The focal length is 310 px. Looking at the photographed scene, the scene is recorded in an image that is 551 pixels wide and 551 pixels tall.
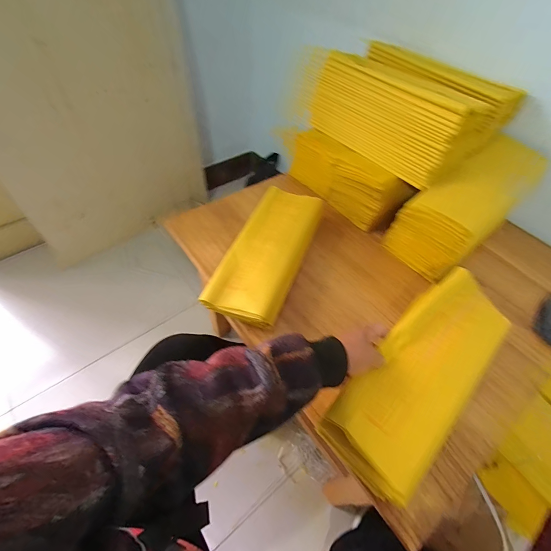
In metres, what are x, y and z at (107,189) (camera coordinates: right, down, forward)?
(-0.593, -0.302, 1.079)

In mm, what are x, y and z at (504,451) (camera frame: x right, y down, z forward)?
(505, 387, 672)

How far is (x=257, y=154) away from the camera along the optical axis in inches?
54.69

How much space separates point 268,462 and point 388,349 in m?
0.558

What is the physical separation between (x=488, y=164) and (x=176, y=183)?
41.25 inches

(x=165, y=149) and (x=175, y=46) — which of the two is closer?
(x=175, y=46)

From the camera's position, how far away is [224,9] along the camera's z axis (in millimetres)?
1017

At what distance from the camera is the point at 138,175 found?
111.9 cm

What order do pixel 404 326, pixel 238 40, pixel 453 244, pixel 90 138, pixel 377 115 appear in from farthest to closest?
pixel 238 40 → pixel 90 138 → pixel 377 115 → pixel 453 244 → pixel 404 326

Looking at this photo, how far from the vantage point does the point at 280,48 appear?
3.975 feet

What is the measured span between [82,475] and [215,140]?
4.132 ft

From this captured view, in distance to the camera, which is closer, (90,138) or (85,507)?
(85,507)

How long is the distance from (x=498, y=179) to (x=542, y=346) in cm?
32.3

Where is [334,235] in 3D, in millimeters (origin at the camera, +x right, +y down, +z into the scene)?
(124, -84, 645)

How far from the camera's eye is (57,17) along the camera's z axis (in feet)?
2.173

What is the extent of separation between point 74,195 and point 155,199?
0.281m

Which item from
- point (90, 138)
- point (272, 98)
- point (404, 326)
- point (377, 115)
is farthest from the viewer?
point (272, 98)

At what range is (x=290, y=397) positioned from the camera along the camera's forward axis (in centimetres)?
33.4

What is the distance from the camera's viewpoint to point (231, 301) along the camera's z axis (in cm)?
49.7

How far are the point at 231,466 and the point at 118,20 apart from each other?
1180 mm

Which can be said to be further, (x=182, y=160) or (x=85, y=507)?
(x=182, y=160)

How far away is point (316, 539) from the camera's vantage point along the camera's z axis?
709 mm

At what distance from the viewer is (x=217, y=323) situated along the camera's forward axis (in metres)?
0.917
